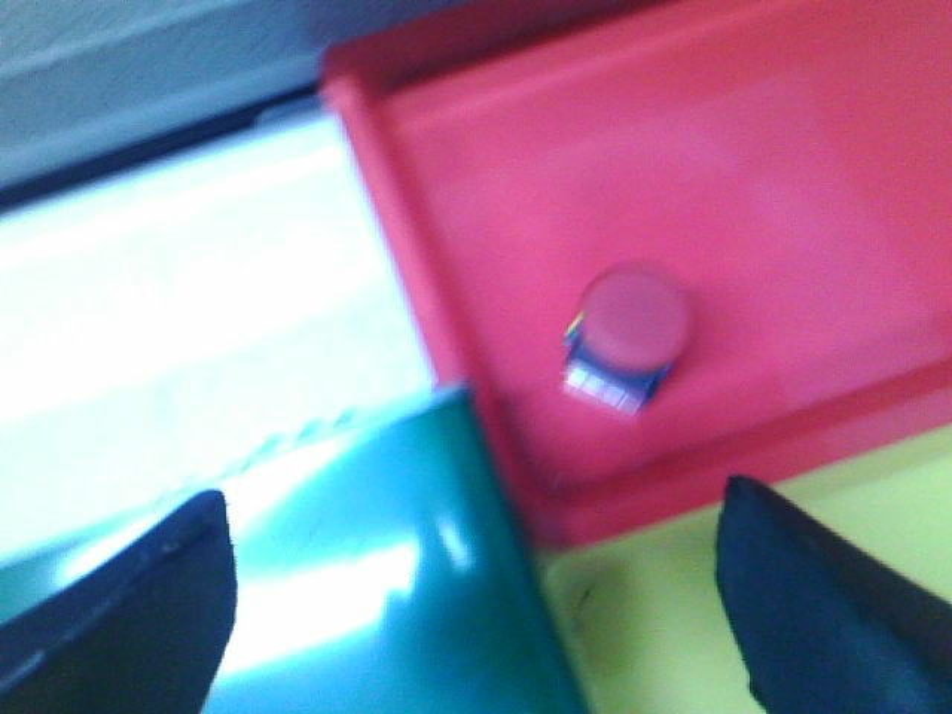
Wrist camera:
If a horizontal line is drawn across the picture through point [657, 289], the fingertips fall below it.
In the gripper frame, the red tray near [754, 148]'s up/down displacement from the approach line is 3.5 cm up.
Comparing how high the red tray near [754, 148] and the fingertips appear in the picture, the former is higher.
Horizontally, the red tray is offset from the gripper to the right.
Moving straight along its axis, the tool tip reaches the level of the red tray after 24.9 cm.
